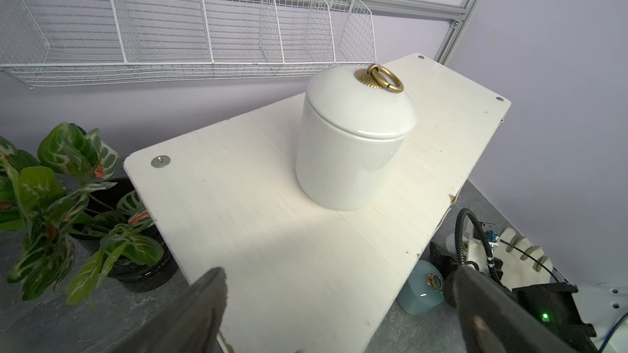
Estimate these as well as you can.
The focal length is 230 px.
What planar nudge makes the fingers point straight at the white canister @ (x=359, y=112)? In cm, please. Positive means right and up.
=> (1, 5)
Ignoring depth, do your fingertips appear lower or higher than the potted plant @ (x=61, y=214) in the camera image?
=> Lower
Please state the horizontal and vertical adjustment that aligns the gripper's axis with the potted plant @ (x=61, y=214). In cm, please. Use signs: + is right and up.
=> (-27, -7)
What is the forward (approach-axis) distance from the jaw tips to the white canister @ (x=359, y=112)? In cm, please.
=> 6
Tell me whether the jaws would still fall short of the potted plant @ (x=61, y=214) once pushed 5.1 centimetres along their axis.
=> Yes
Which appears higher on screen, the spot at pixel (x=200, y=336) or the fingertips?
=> The fingertips
